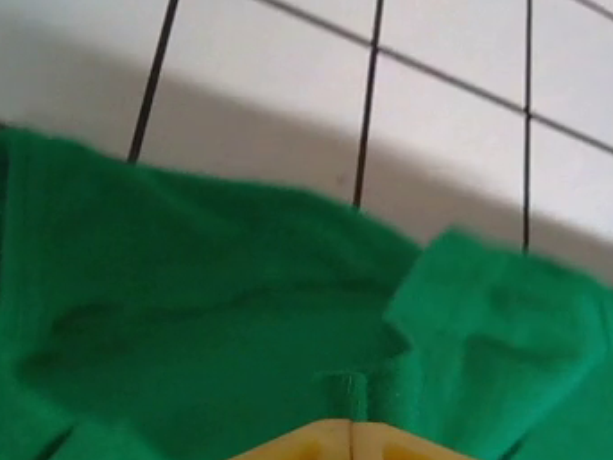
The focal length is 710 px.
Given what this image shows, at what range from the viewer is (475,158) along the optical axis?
0.36 metres

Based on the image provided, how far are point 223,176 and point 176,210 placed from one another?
0.101ft

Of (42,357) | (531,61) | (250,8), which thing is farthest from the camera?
(531,61)

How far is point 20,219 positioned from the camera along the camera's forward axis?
0.24 meters

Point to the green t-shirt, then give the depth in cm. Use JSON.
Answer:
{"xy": [214, 305], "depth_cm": 27.2}

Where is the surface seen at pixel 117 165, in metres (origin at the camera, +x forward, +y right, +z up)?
(0.264, -0.070, 0.024)

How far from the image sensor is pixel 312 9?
0.34m

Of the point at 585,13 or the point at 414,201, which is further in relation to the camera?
the point at 585,13

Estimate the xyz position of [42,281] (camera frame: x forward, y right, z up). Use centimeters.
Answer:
(24.4, -8.9, -1.7)

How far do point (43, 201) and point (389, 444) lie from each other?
0.20 m

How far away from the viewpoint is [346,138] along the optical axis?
1.068 ft

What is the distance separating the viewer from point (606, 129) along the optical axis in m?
0.41

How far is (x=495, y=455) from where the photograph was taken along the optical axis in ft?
0.94

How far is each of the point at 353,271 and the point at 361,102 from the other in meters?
0.09

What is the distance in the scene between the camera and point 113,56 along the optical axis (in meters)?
0.28

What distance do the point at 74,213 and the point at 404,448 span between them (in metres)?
0.20

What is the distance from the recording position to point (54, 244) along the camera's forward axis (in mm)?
249

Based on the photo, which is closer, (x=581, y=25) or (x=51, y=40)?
(x=51, y=40)
